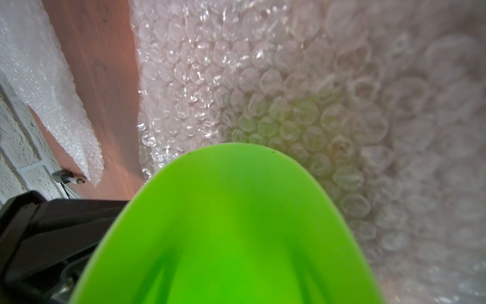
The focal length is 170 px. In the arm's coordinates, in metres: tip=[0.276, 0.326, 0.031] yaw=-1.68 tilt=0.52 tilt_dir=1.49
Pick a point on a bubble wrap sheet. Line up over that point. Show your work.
Bubble wrap sheet: at (350, 83)
Spot straight below the gripper: (253, 216)
Offset right in the picture ≈ 0.032 m
Offset up in the picture ≈ 0.080 m
Picture right, in the arm's axes = (cos(yaw), sin(yaw)) = (cos(-1.68), sin(-1.68)) = (-0.109, -0.994)
Picture up, in the arm's axes = (-sin(yaw), cos(yaw)) = (0.994, -0.109)
Move = offset right * picture right + offset up * picture up = 0.032 * (-0.109, -0.994) + 0.080 * (0.994, -0.109) = (0.076, -0.041) m
New position = tip + move = (0.276, 0.326) + (0.076, -0.041) = (0.352, 0.285) m
Length of the move = sqrt(0.076^2 + (-0.041)^2) = 0.086 m
Already lined up (within 0.02 m)? 0.086 >= 0.02, so no
